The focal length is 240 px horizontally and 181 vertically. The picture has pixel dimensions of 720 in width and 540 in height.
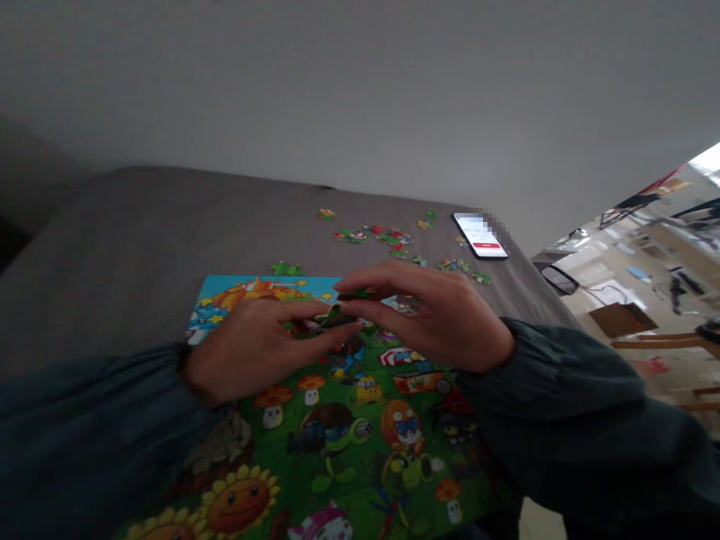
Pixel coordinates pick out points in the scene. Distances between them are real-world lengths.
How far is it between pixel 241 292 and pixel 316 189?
29.8cm

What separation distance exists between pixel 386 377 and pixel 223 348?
0.543 ft

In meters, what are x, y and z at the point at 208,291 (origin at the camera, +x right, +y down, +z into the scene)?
(-0.158, 0.030, 0.273)

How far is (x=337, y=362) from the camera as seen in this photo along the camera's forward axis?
0.247 m

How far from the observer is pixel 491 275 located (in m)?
0.409

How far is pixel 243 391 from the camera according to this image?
0.520 ft

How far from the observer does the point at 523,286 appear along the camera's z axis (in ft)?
1.344

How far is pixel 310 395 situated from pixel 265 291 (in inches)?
5.93

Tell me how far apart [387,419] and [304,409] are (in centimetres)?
7.7

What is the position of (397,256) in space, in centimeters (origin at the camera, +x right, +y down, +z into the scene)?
(6.1, -2.9, 38.6)

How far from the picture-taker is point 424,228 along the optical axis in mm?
457

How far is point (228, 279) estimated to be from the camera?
287 millimetres

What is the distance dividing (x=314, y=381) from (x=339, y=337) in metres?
0.083

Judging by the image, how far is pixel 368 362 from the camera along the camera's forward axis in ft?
0.836

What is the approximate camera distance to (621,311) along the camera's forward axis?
4.541ft

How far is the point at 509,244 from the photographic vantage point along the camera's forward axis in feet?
1.603

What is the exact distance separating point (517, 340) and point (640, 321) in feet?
6.607

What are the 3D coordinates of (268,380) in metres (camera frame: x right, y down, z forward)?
(-0.059, 0.097, 0.164)
